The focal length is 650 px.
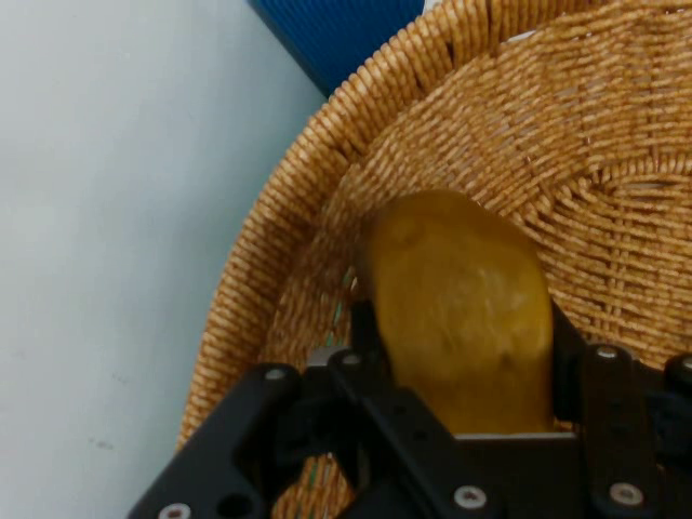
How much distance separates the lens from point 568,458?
0.112 m

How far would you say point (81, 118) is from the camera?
341 millimetres

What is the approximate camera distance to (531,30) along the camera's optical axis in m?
0.190

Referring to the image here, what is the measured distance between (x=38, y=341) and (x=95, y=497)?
10.3cm

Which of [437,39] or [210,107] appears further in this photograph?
[210,107]

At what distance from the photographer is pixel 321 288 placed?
21.1cm

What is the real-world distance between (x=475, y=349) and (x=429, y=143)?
0.077 meters

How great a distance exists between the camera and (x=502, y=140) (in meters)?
0.218

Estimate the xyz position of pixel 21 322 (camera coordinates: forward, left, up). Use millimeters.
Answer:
(321, 158, -31)

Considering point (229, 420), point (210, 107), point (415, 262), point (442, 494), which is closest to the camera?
point (442, 494)

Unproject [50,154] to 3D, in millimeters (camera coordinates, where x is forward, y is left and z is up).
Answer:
(327, 147, 52)

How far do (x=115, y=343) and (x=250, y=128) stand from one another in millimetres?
177

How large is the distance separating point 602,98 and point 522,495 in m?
0.151

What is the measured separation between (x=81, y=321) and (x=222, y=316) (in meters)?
0.203

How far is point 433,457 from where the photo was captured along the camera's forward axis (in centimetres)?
10.3

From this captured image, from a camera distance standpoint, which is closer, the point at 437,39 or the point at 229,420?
the point at 229,420

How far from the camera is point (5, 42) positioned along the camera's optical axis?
1.000 feet

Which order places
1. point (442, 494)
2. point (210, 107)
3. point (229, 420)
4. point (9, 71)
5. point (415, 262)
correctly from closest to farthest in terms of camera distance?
1. point (442, 494)
2. point (229, 420)
3. point (415, 262)
4. point (9, 71)
5. point (210, 107)

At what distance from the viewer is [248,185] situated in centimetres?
46.2

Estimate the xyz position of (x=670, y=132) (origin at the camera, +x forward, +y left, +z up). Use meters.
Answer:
(0.216, -0.106, 0.041)

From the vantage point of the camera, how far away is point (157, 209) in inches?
15.40

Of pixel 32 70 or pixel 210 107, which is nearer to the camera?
pixel 32 70

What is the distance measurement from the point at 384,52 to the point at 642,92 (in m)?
0.092
